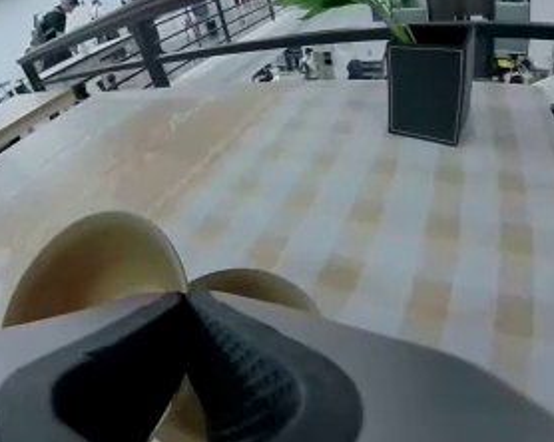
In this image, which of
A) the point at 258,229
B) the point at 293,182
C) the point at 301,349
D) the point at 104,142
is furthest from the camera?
the point at 104,142

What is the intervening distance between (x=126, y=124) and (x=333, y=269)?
0.551m

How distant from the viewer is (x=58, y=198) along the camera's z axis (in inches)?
16.33

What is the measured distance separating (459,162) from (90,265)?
36.5 cm

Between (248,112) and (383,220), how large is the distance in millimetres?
321

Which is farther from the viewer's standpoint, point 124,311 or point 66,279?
point 66,279

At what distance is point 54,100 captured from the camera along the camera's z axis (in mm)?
1107

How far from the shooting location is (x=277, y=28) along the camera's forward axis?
393.9cm

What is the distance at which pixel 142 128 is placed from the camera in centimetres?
55.1

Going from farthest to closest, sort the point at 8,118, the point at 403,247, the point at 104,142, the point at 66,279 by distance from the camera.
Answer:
the point at 8,118
the point at 104,142
the point at 403,247
the point at 66,279

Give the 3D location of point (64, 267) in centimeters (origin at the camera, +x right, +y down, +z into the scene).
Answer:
(-10.9, 3.0, 13.7)

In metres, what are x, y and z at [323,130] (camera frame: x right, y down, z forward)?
(0.070, -0.125, 0.425)

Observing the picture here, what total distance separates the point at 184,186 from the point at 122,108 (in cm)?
47.0

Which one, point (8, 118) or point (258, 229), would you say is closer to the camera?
point (258, 229)

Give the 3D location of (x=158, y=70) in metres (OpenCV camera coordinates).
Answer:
(-0.436, -0.568, 0.988)

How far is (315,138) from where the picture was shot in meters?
0.413

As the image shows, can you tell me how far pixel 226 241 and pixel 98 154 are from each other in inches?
14.79

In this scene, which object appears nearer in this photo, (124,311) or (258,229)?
(124,311)

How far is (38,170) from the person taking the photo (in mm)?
507

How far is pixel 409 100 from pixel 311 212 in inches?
6.99

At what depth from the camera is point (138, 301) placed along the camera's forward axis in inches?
3.88

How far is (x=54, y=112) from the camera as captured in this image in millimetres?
1131

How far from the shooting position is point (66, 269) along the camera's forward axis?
13.8 cm
